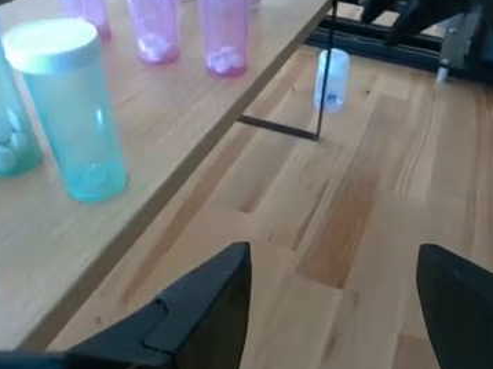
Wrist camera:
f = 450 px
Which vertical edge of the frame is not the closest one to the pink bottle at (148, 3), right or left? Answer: right
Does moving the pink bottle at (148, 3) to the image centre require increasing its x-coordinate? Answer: yes
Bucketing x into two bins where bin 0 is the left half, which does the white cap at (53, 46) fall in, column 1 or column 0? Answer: column 0
